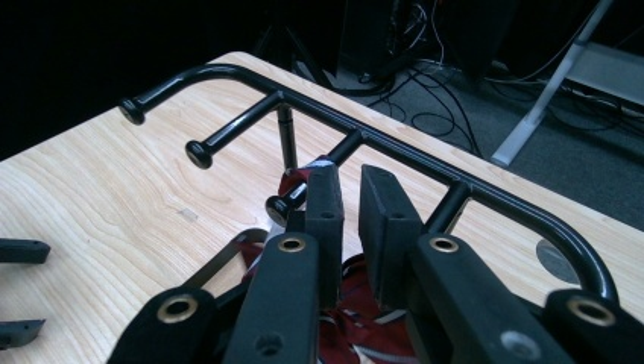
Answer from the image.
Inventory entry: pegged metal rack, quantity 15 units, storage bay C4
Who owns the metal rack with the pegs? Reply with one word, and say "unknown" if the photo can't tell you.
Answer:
Unknown
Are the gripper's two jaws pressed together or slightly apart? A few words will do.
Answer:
Slightly apart
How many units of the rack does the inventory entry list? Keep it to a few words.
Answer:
15 units
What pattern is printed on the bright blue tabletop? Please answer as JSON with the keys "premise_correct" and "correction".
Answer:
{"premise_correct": false, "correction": "The tabletop isn't bright blue; it is a light wood colour with visible grain."}
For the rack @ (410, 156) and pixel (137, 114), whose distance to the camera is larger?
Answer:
Pixel (137, 114).
